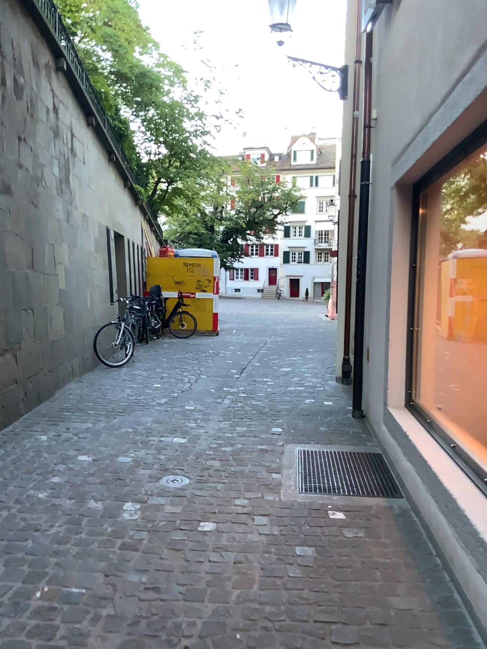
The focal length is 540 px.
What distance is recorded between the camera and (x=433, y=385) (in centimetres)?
330

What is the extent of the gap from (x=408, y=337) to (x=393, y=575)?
2.10m

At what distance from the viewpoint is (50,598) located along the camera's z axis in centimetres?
219

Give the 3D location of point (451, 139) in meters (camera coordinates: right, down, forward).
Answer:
(1.01, -0.86, 2.59)

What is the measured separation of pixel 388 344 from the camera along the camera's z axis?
4.17m

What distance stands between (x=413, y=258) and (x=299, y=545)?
7.57 ft

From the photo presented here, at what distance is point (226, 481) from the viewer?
354cm

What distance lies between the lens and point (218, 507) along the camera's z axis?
3131mm

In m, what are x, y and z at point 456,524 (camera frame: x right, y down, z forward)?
(0.91, 0.88, 2.28)

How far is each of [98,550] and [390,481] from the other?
6.57ft

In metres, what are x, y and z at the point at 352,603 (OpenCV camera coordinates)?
(0.45, 1.16, 2.18)

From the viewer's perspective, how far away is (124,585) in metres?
2.31

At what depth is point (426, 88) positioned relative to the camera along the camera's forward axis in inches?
115

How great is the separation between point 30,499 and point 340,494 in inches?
73.0

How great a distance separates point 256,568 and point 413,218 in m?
2.72

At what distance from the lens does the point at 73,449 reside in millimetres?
4062

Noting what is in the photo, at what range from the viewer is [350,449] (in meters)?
4.30

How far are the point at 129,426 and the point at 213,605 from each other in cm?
276
